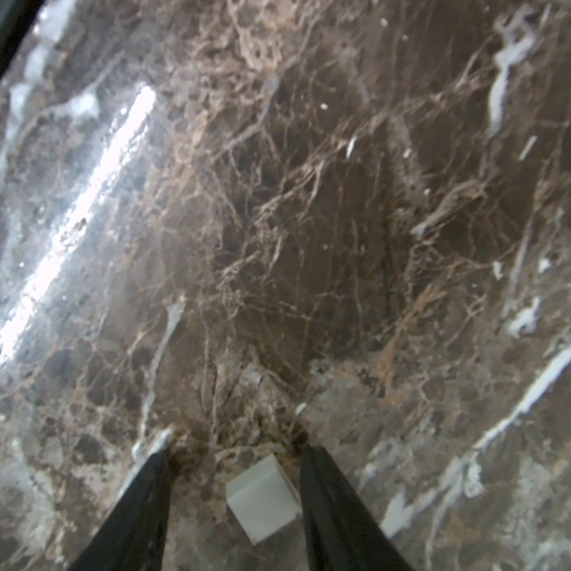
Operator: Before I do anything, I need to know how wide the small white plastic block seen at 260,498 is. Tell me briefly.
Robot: The small white plastic block seen at 260,498 is roughly 20 millimetres across.
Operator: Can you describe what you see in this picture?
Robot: A small white block sits between two dark gripper fingers on a brown marble-patterned surface with pale veins and a bright streak of reflected light.
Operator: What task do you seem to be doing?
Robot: Picking up or placing a small object
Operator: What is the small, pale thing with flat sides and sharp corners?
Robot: A white block
